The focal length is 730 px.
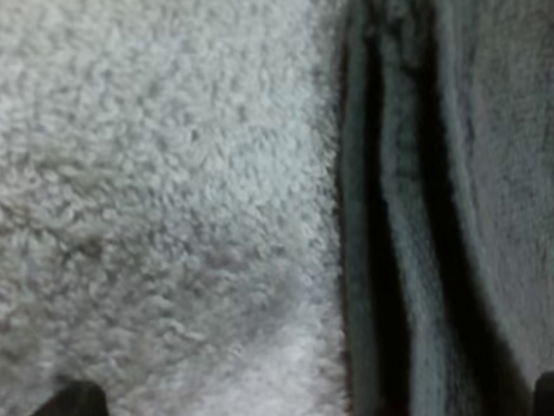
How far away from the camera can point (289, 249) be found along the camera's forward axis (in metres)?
0.14

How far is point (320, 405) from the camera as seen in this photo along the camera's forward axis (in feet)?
0.49

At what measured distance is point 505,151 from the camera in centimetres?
15.6

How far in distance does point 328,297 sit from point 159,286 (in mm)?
42

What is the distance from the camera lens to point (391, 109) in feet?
0.48

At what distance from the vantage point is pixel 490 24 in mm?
161

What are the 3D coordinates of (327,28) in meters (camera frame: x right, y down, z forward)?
(0.009, -0.033, 0.135)

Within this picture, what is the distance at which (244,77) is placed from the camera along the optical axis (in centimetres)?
12.3

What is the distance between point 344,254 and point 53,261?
0.06 meters

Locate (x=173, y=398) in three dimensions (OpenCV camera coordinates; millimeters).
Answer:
(-17, 32, 123)

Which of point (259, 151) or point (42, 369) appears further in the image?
point (259, 151)

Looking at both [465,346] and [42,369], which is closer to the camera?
[42,369]

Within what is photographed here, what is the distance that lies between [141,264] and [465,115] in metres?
0.08

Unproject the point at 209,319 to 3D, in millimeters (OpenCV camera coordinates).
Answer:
(-12, 19, 126)

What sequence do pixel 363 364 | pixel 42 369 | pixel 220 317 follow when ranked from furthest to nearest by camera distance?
pixel 363 364, pixel 220 317, pixel 42 369

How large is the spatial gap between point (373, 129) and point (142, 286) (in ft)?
0.19

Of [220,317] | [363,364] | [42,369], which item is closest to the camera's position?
[42,369]

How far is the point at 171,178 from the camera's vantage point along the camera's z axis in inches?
4.53

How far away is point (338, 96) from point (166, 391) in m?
0.06

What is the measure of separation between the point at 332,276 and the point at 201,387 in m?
0.04

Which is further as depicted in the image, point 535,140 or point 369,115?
point 535,140

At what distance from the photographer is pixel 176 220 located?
11.7cm

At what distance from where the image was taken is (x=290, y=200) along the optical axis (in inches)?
5.31
